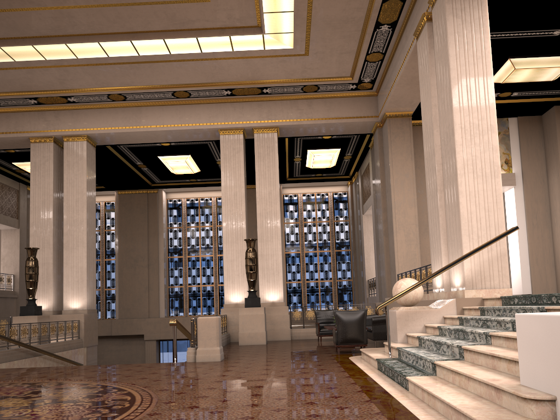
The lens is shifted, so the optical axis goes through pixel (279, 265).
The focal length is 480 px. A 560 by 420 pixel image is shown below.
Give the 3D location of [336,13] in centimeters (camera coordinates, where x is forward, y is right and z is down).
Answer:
(1060, 124, -553)

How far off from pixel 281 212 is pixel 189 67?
366 inches

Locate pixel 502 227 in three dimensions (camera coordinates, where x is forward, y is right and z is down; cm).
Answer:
(767, 354, -60)

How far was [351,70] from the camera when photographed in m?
13.1

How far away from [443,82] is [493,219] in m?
2.52

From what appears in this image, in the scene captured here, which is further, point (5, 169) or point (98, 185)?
point (98, 185)

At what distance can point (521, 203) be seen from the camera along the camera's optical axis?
14218mm

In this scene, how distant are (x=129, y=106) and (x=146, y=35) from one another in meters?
3.57

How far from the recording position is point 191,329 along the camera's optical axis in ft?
29.2

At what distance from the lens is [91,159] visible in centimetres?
1496

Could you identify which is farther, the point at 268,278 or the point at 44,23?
the point at 268,278

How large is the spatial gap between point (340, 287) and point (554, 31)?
42.8 ft

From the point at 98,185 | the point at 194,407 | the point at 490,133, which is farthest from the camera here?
the point at 98,185

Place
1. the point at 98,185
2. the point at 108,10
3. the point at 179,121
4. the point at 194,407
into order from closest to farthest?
the point at 194,407 < the point at 108,10 < the point at 179,121 < the point at 98,185

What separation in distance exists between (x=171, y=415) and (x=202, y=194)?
18316 mm

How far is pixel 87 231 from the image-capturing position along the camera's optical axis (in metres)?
14.4

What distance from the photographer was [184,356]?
20828 millimetres

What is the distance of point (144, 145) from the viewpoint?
52.8ft

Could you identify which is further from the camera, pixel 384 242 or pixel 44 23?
pixel 384 242

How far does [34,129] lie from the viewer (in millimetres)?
14517

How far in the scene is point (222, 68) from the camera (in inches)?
503

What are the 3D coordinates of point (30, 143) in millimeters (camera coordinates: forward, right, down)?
(14650, -7574, -3719)

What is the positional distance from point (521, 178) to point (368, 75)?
551 centimetres
